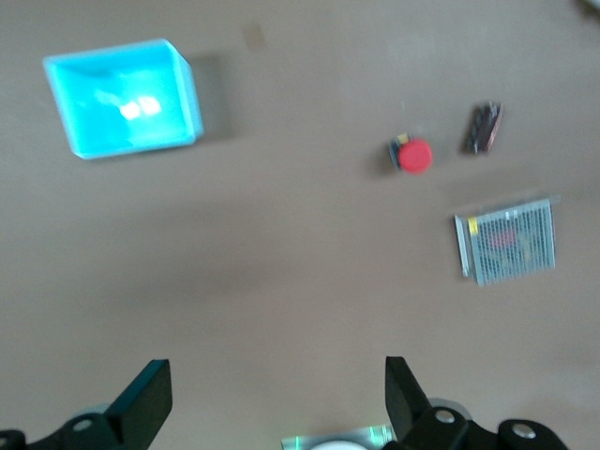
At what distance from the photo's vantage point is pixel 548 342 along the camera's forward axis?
58.1cm

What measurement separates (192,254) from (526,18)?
540 millimetres

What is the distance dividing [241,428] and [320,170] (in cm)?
46.9

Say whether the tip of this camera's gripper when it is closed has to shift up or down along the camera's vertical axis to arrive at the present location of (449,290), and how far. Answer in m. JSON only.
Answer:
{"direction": "down", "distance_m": 0.031}

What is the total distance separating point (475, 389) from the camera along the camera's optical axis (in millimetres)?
607

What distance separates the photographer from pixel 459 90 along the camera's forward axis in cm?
47.1

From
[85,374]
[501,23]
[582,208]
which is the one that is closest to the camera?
[501,23]

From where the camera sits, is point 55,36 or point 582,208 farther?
point 582,208

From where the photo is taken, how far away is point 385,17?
44.7cm

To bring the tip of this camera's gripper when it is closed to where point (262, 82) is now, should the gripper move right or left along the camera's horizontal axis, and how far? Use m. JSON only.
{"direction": "left", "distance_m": 0.041}

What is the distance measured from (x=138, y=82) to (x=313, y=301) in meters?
0.391

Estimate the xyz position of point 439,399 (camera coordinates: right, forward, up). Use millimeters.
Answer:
(232, 613, -291)

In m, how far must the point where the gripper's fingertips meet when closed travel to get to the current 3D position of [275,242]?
0.372

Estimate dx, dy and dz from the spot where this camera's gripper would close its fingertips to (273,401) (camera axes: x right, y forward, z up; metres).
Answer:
(-0.040, 0.451, -0.231)

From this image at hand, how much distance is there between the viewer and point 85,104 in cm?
45.0

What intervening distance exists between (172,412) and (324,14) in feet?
2.158

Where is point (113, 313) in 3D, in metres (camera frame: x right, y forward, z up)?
(-0.296, 0.566, -0.133)

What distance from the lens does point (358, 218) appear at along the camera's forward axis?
52.2 centimetres

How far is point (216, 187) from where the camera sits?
1.670ft

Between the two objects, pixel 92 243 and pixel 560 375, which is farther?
pixel 560 375

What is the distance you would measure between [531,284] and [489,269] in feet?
0.336

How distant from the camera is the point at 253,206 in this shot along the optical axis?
51.7 centimetres

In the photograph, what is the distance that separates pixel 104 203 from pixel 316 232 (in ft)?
1.003

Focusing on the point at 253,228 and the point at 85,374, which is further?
the point at 85,374

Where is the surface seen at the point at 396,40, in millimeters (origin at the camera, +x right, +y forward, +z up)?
(117, 454, 237)

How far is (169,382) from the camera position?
151 mm

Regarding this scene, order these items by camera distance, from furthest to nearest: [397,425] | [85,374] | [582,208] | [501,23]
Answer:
[85,374] → [582,208] → [501,23] → [397,425]
